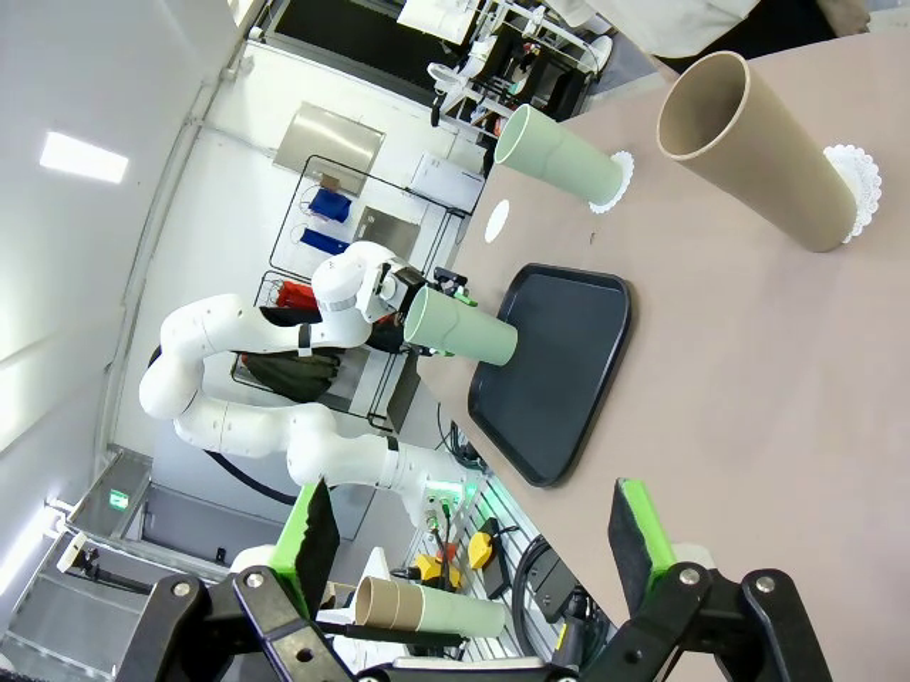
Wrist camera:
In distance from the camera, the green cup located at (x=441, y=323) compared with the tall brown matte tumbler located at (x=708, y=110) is farther.
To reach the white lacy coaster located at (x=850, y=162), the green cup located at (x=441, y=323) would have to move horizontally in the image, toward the right.
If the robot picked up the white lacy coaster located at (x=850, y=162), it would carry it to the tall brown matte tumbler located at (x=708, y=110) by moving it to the left in the frame.
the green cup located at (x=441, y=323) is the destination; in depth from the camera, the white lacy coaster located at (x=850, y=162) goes farther
